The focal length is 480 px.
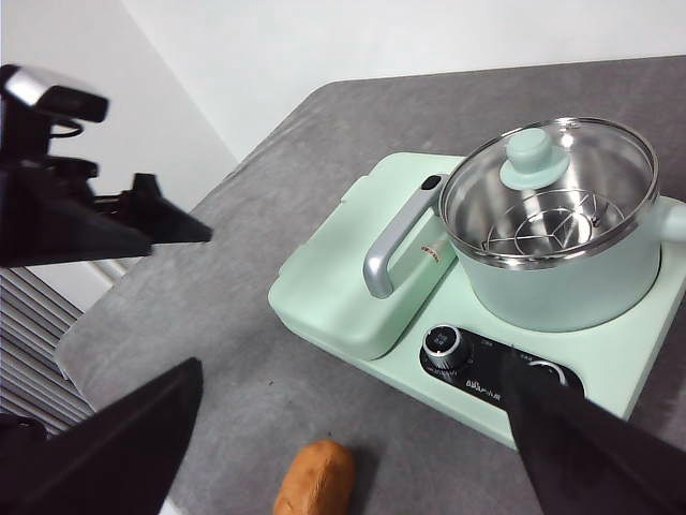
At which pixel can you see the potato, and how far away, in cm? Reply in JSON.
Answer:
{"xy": [313, 479], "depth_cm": 40.0}

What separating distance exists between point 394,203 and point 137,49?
123.6cm

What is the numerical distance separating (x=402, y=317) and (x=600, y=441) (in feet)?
1.178

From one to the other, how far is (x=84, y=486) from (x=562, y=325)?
1.187 ft

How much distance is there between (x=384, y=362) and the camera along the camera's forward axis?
0.437 meters

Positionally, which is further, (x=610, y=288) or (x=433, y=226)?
(x=433, y=226)

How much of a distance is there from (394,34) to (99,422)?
93.2 centimetres

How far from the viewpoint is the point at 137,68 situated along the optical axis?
4.686 feet

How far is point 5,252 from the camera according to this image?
0.275 metres

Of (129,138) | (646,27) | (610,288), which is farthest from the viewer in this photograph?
(129,138)

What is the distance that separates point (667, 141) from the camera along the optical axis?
0.541 metres

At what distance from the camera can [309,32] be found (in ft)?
3.391

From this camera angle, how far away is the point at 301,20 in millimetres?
1019

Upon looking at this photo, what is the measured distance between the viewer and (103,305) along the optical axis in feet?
2.797

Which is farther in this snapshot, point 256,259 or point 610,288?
point 256,259

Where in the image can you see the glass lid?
(549, 193)

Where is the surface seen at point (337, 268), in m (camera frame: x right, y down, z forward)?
(-0.015, 0.013, 0.500)

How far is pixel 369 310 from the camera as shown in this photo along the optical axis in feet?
1.445

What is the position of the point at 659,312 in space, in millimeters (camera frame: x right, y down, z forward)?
(227, 42, 359)

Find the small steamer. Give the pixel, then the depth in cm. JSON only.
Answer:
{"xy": [563, 274], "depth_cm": 33.1}
